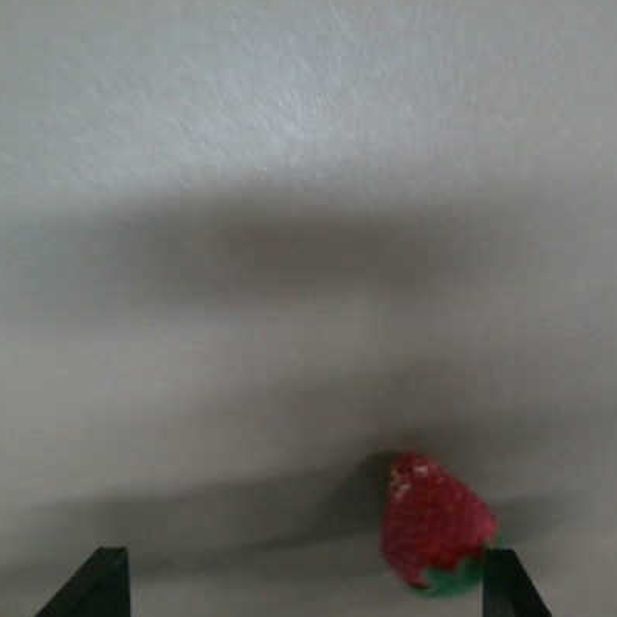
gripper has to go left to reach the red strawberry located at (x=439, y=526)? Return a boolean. false
